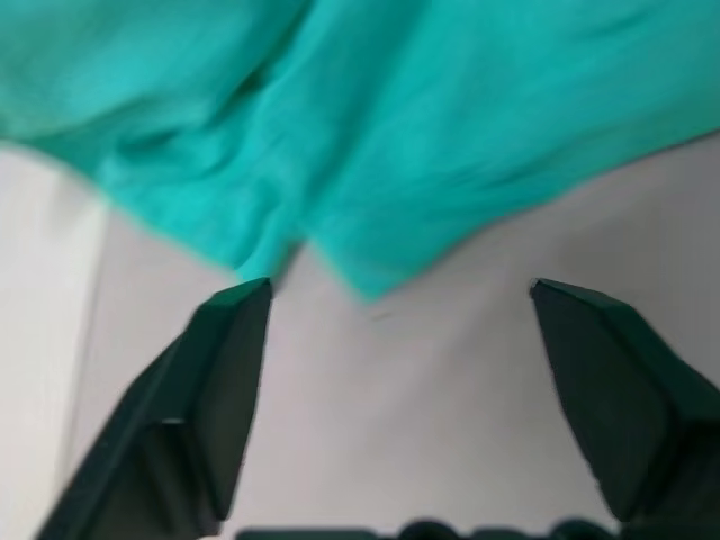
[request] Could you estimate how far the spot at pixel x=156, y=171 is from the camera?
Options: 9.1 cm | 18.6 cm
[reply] 18.6 cm
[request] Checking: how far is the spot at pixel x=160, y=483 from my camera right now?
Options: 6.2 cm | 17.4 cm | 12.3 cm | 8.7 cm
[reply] 6.2 cm
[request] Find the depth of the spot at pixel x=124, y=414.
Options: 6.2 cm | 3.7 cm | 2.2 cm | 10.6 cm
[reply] 6.2 cm
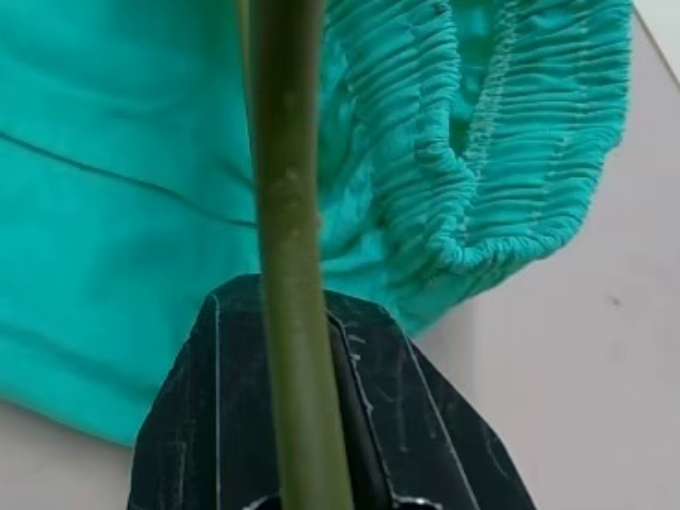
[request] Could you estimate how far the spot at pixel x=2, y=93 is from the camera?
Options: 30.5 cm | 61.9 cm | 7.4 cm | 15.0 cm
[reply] 15.0 cm
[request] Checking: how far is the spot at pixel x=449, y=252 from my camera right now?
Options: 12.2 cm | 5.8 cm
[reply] 12.2 cm
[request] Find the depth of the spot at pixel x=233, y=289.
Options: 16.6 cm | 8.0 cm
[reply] 8.0 cm
